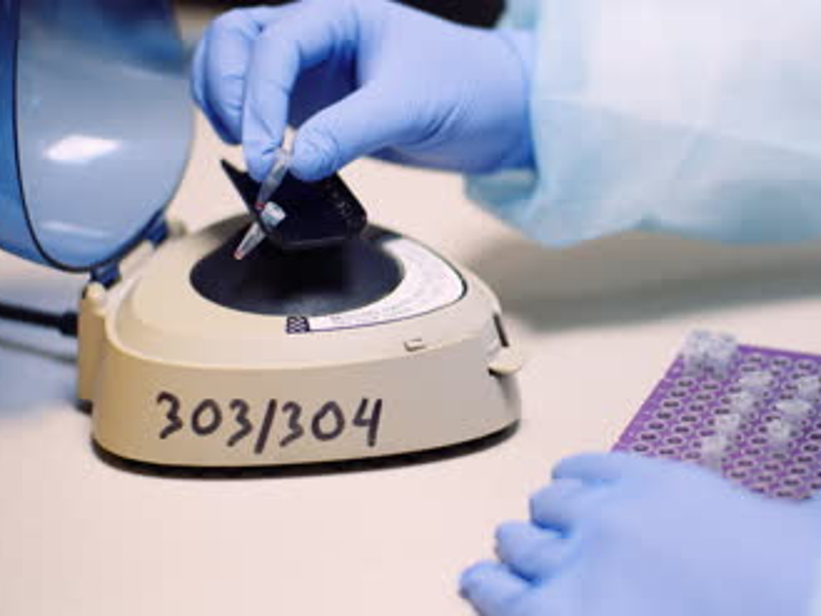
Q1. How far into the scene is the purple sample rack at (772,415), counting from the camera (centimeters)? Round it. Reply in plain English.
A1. Seen from the camera, the purple sample rack at (772,415) lies at a depth of 76 cm.

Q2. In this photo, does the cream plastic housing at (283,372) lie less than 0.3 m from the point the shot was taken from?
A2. nope

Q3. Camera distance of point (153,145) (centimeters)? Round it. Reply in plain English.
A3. The depth of point (153,145) is 88 cm.

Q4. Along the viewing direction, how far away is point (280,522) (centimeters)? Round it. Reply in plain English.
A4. The camera is separated from point (280,522) by 73 cm.

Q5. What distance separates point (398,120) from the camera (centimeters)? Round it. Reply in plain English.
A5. From the lens, point (398,120) is about 83 cm away.

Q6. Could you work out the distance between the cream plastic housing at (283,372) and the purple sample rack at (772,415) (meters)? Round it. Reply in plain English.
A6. The 3D distance between the cream plastic housing at (283,372) and the purple sample rack at (772,415) comes to 0.17 m.

